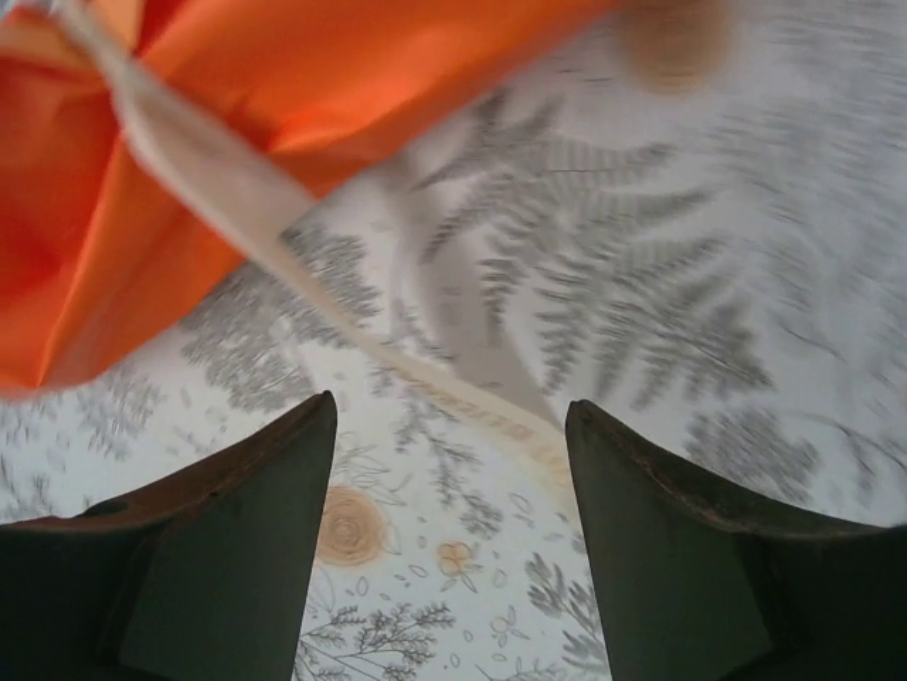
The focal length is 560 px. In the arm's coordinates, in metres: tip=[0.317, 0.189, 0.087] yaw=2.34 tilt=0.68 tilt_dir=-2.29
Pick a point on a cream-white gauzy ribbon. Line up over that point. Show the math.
Cream-white gauzy ribbon: pixel (228, 183)
Where the gripper would land: (466, 347)
Error right in the image ≈ -0.072 m
Error up in the image ≈ 0.061 m
Image right, in the arm's axes = (cos(yaw), sin(yaw)) = (cos(2.34), sin(2.34)) = (-0.696, 0.718)
Image up, in the arm's axes = (-sin(yaw), cos(yaw)) = (-0.718, -0.696)
Move = error right · image right + error up · image up = -0.072 · (-0.696, 0.718) + 0.061 · (-0.718, -0.696) = (0.006, -0.094) m
Target = tip + move = (0.317, 0.189) + (0.006, -0.094) = (0.323, 0.095) m
Distance to move = √(0.006² + (-0.094)²) = 0.094 m
Lined up before moving (within 0.02 m)? 0.094 ≥ 0.02, so no
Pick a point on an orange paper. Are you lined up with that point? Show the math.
Orange paper: pixel (332, 84)
Where the gripper would land: (466, 347)
Error right in the image ≈ -0.037 m
Error up in the image ≈ 0.089 m
Image right, in the arm's axes = (cos(yaw), sin(yaw)) = (cos(2.34), sin(2.34)) = (-0.696, 0.718)
Image up, in the arm's axes = (-sin(yaw), cos(yaw)) = (-0.718, -0.696)
Move = error right · image right + error up · image up = -0.037 · (-0.696, 0.718) + 0.089 · (-0.718, -0.696) = (-0.038, -0.089) m
Target = tip + move = (0.317, 0.189) + (-0.038, -0.089) = (0.279, 0.100) m
Distance to move = √((-0.038)² + (-0.089)²) = 0.097 m
Lined up (within 0.02 m)? 0.097 ≥ 0.02, so no
